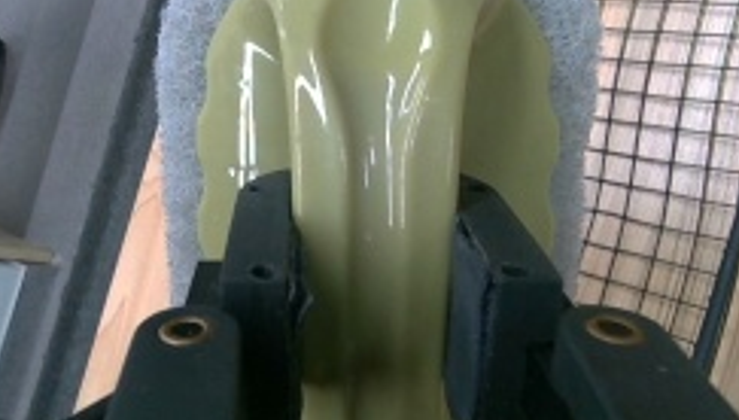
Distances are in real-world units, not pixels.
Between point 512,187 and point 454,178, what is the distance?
0.023 meters

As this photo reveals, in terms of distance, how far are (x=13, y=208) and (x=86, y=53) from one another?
0.412 meters

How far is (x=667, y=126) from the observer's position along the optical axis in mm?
277

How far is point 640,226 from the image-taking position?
27.6 cm

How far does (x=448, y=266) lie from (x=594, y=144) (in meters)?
0.220

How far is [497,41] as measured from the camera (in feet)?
0.323

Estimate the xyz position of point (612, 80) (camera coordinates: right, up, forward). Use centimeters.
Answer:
(10.2, 5.5, 29.0)

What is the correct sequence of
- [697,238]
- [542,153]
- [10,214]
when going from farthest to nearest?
[10,214]
[697,238]
[542,153]

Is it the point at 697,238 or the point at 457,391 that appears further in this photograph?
the point at 697,238

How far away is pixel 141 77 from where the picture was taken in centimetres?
134.9

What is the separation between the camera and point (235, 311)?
0.075 m

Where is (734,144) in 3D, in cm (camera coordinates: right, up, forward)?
(13.6, 2.5, 26.4)

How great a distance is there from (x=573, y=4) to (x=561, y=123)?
0.74 inches

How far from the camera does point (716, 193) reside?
265mm

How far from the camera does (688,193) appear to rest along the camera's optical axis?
10.62 inches

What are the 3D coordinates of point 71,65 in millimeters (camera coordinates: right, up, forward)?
(-703, 341, 1477)

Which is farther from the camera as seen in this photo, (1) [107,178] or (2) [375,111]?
(1) [107,178]

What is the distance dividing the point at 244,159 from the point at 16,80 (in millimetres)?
1737

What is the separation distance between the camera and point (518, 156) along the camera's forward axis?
0.106 m

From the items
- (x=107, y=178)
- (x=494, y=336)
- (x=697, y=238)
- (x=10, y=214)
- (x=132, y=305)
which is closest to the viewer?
(x=494, y=336)

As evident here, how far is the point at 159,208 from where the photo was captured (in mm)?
411

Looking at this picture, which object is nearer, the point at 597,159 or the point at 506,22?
the point at 506,22
